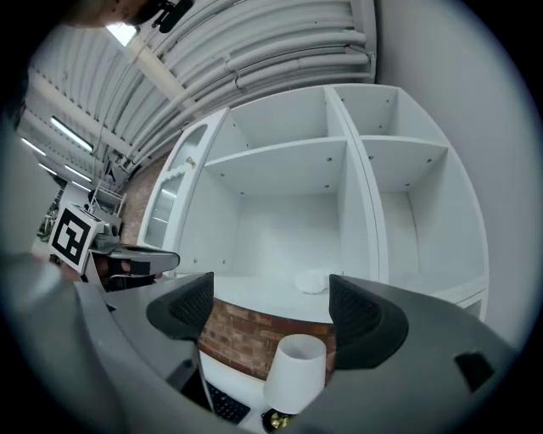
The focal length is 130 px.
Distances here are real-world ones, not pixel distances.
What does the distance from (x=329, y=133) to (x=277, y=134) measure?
240 mm

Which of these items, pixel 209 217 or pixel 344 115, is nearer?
pixel 344 115

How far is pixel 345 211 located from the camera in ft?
0.98

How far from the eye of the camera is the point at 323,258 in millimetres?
379

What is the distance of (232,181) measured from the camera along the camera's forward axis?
0.42 m

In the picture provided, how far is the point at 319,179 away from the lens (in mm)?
363

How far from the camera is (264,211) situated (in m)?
0.50

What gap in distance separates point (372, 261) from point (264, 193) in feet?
1.33

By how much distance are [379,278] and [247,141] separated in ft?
2.29

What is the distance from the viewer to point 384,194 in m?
0.36

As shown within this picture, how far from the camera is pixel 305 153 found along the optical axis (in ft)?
0.91

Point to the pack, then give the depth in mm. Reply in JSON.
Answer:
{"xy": [311, 280], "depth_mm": 261}

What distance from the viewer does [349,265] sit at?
0.822 feet

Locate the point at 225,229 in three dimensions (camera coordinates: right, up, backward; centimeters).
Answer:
(-16.5, -5.1, -44.5)

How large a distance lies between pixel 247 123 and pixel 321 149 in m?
0.42

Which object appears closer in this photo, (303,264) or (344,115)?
(344,115)

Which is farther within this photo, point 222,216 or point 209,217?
point 222,216

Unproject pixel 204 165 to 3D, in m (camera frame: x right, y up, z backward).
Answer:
(-0.201, 0.148, -0.345)
